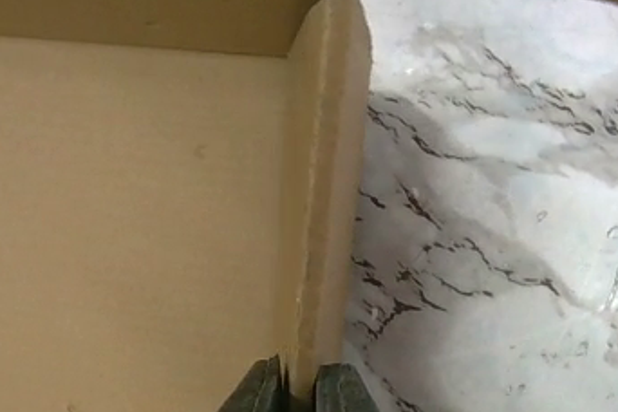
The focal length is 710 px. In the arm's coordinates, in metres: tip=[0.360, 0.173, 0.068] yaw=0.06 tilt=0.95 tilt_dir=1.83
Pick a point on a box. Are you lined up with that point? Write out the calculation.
Box: at (60, 80)
Going straight down, the gripper lands at: (301, 374)
Offset right in the image ≈ -0.076 m
Offset up in the image ≈ 0.077 m
Image right, in the arm's axes = (cos(yaw), sin(yaw)) = (cos(0.06), sin(0.06)) = (0.998, 0.060)
Image up, in the arm's axes = (-sin(yaw), cos(yaw)) = (-0.060, 0.998)
Move = offset right × image right + offset up × image up = -0.076 × (0.998, 0.060) + 0.077 × (-0.060, 0.998) = (-0.080, 0.072) m
Goal = tip + move = (0.360, 0.173) + (-0.080, 0.072) = (0.280, 0.245) m
Distance to move = √((-0.080)² + 0.072²) = 0.108 m
Lined up (within 0.02 m)? 0.108 ≥ 0.02, so no
